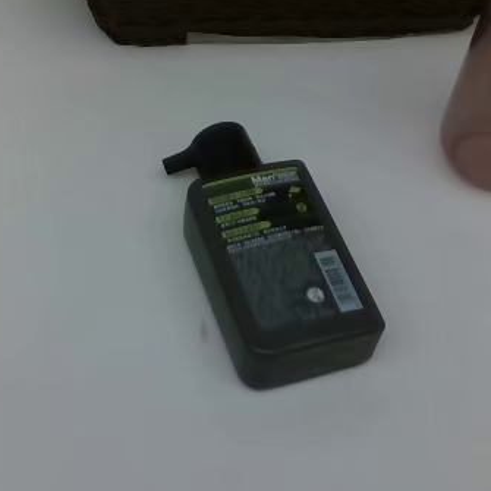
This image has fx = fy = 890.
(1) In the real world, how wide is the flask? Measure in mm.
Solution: 68 mm
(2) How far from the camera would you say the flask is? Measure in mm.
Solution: 397 mm
